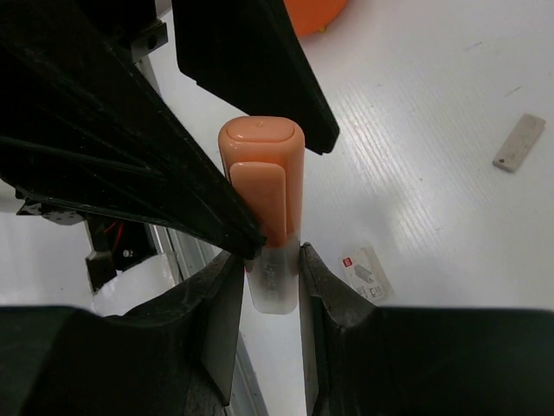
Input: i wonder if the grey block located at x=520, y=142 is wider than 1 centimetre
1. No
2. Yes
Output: 2. Yes
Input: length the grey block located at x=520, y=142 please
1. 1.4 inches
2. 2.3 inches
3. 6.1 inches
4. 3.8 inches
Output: 2. 2.3 inches
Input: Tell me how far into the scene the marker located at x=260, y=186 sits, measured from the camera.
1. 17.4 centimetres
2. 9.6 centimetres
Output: 2. 9.6 centimetres
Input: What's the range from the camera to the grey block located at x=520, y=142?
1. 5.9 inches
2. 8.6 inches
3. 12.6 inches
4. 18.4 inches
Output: 3. 12.6 inches
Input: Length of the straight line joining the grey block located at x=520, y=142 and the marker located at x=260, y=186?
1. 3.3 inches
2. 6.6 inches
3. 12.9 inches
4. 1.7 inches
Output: 3. 12.9 inches
